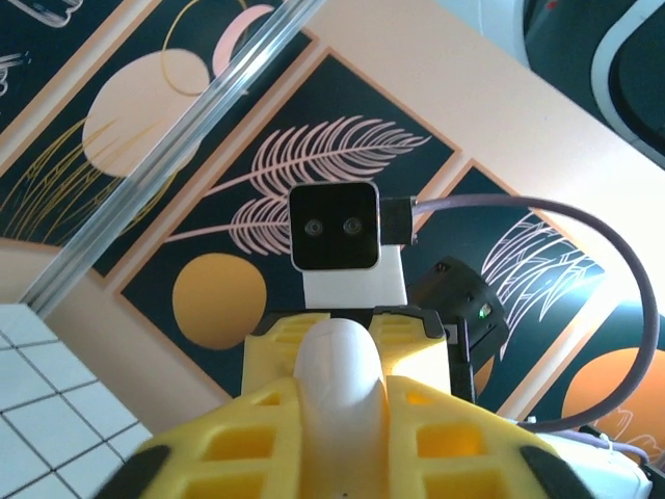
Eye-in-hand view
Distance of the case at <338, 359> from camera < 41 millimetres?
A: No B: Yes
A

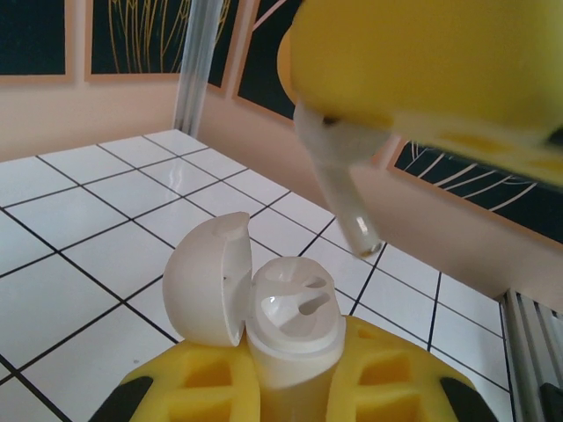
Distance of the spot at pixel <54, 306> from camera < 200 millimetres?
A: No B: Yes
A

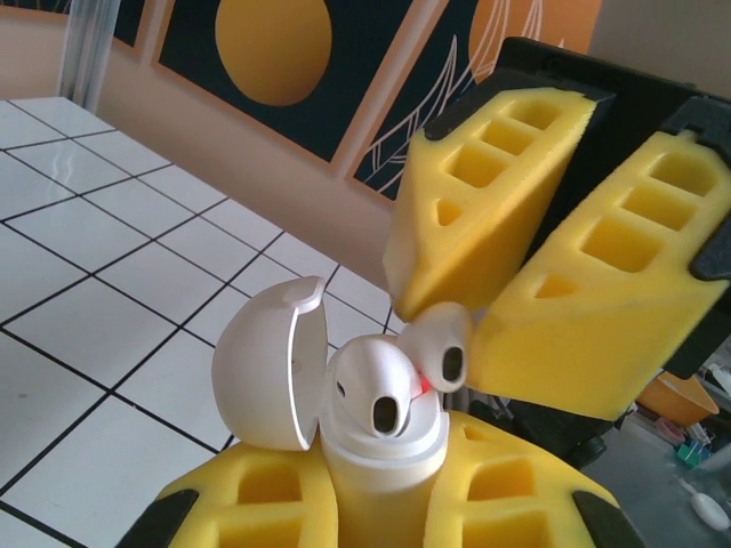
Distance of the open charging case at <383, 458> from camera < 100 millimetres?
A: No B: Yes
B

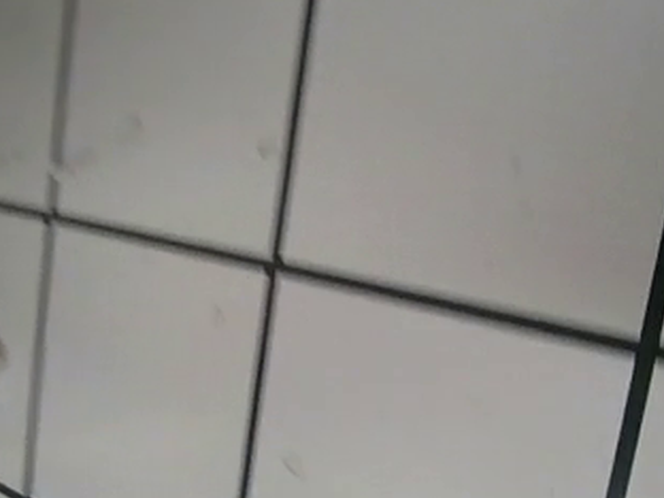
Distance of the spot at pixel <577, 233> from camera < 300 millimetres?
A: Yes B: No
A

